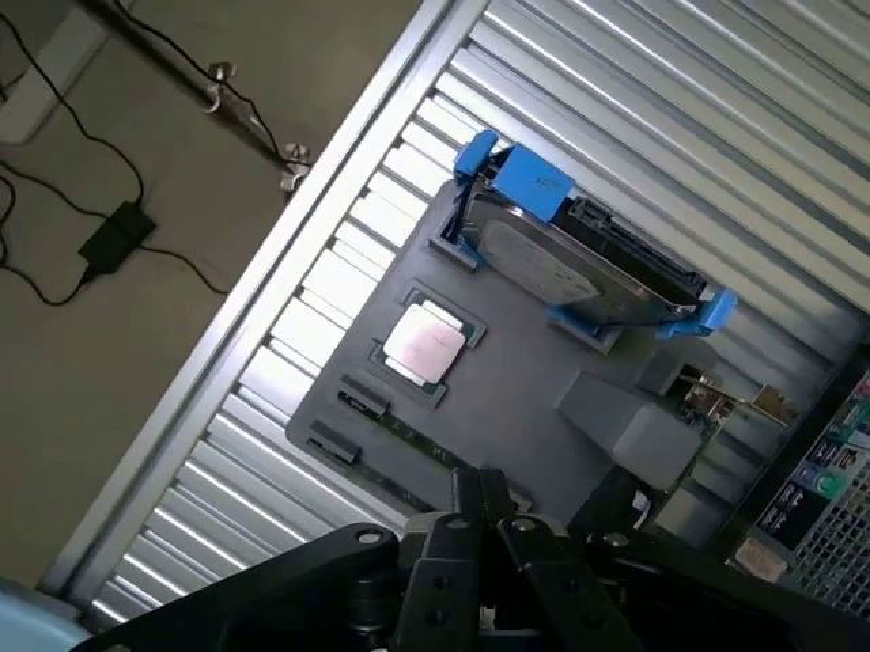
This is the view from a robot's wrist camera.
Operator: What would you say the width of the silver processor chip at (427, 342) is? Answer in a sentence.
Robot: For the silver processor chip at (427, 342), the width is 4.1 centimeters.
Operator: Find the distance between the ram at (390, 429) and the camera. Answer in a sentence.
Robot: Measured from the camera, the ram at (390, 429) is 33.8 centimeters away.
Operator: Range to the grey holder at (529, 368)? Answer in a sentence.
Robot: The estimated depth of the grey holder at (529, 368) from the camera is 35.3 centimeters.
